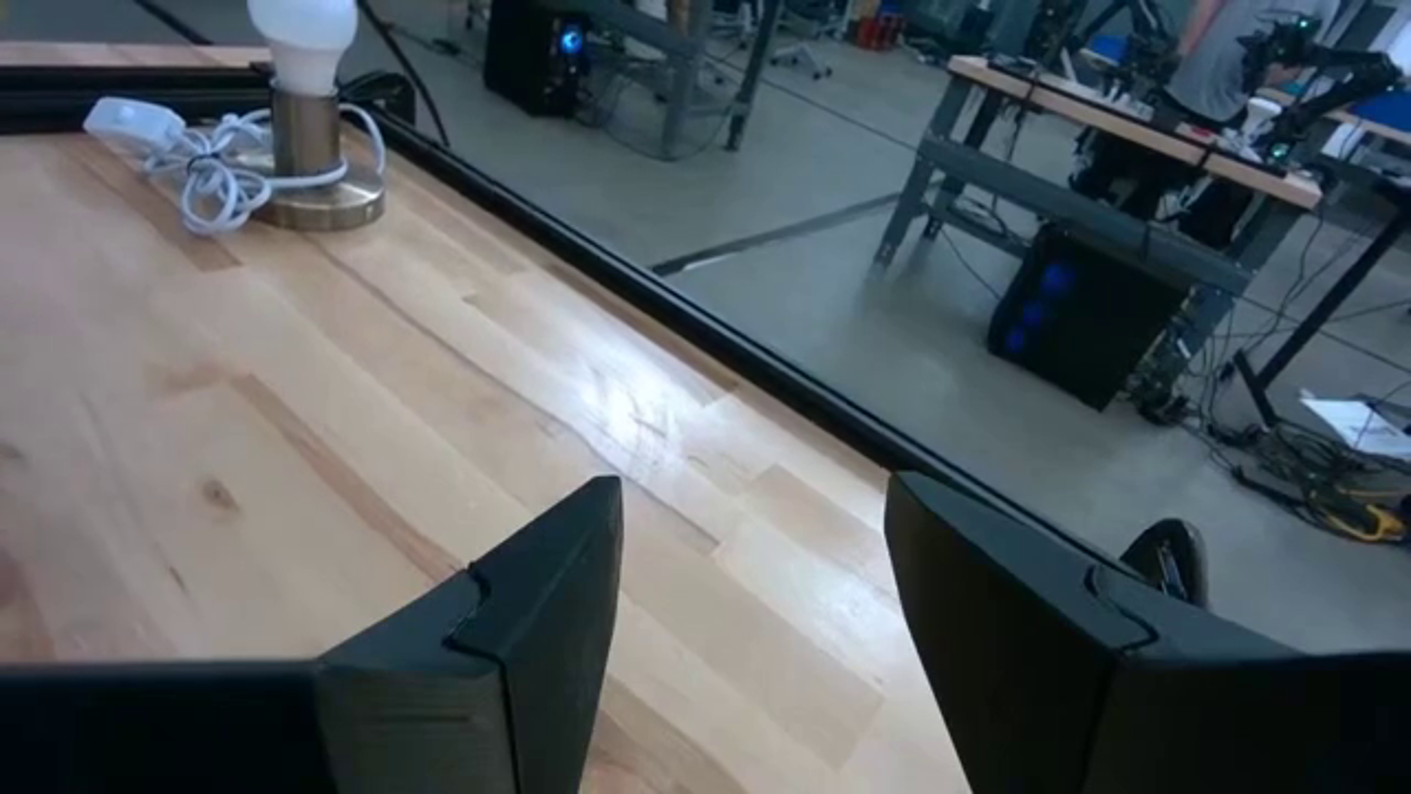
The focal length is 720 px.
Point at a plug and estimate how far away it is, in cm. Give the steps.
Position in the image: (139, 124)
Edges: (89, 114), (178, 136)
Span in pixels = √((178 − 89)² + (136 − 114)²) = 92 px
Real span ≈ 5.8 cm
Depth = focal length × real span / span in pixels = 720 × 5.8 / 92 = 45.4 cm
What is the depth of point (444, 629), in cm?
6.4
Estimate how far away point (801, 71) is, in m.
5.132
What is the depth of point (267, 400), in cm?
33.7
